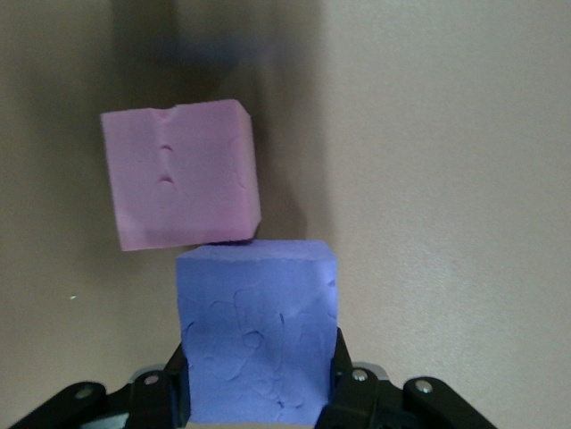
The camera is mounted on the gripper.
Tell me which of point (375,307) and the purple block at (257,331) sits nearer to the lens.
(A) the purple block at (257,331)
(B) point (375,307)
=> A
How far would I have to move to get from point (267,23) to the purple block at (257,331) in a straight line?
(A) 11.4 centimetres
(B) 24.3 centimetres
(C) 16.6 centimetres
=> C
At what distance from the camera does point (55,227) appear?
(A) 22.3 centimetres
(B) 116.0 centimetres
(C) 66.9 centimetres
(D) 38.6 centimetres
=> A
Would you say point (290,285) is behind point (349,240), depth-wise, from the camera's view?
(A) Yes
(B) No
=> B
